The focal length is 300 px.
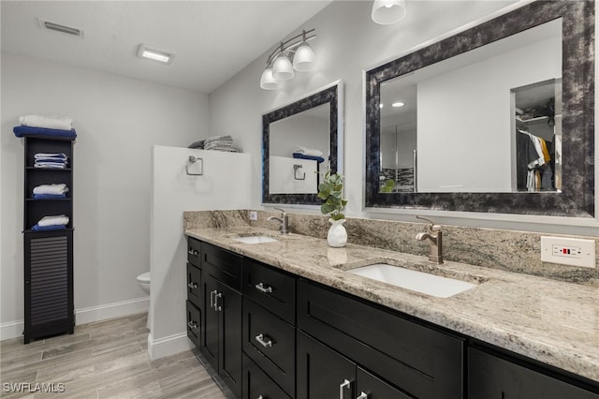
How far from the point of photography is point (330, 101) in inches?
77.6

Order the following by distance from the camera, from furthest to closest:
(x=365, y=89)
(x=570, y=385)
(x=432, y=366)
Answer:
(x=365, y=89)
(x=432, y=366)
(x=570, y=385)

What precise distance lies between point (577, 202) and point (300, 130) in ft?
5.43

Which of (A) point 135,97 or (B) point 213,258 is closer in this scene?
(B) point 213,258

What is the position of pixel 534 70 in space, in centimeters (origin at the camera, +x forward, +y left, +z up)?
(111, -86, 47)

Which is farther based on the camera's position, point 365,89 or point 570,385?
point 365,89

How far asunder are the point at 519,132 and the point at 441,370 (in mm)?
928

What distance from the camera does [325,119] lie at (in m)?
2.03

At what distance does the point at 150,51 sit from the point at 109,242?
1.89 meters

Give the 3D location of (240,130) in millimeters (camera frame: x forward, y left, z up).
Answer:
(3059, 602, 697)

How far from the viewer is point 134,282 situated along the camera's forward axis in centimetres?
321

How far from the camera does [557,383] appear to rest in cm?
56

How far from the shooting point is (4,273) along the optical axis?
8.64 ft

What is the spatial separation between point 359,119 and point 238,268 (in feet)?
3.65

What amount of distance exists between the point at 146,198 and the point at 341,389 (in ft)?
9.77

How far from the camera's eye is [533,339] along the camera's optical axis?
1.94 ft

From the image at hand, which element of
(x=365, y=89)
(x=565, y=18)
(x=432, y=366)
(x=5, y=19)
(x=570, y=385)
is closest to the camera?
(x=570, y=385)

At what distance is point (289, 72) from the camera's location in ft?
6.75

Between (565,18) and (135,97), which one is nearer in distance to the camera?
(565,18)

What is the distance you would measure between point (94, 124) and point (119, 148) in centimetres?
31

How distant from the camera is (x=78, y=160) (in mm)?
2930

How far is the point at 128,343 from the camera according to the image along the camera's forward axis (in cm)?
256

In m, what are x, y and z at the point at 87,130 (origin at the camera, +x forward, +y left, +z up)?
(2.97, 2.08, 0.68)
